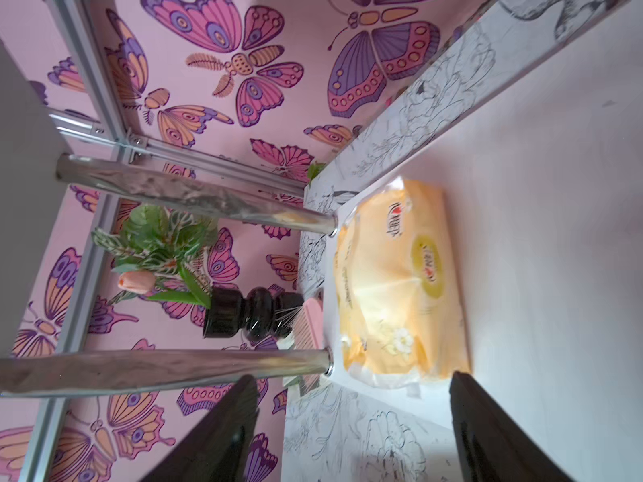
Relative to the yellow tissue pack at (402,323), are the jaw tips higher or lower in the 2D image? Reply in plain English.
The jaw tips are lower in the 2D image.
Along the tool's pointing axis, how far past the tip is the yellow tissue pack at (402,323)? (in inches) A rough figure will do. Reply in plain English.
To be level with the yellow tissue pack at (402,323), the gripper must still advance 3 in.
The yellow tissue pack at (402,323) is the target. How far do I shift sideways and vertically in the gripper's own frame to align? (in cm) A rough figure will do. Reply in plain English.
The in-plane displacement from the gripper axis to the yellow tissue pack at (402,323) amounts to 3 cm right and 4 cm down.
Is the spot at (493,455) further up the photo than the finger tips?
No.
